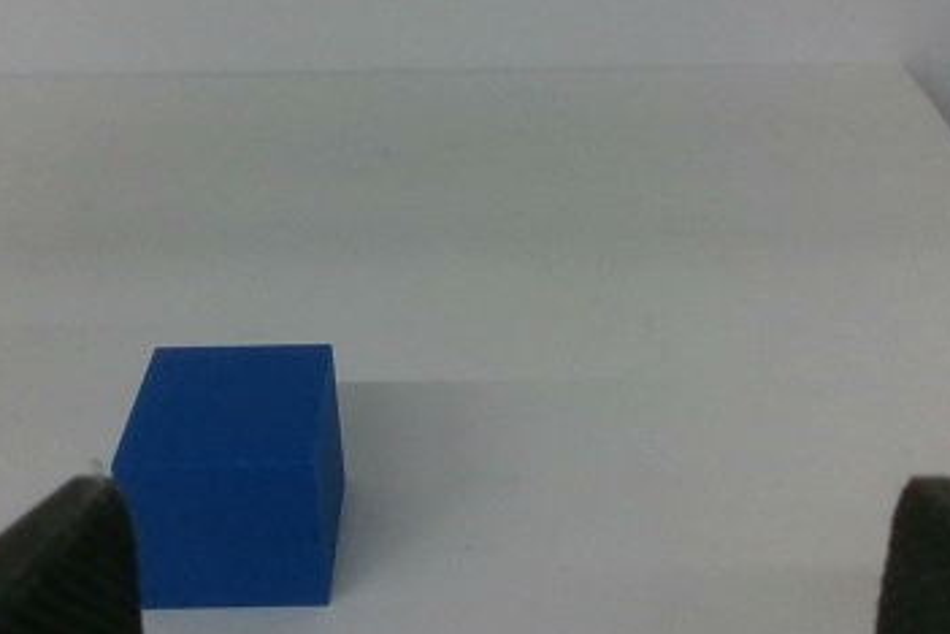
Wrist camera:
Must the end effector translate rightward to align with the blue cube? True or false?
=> False.
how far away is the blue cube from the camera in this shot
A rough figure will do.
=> 29 cm.
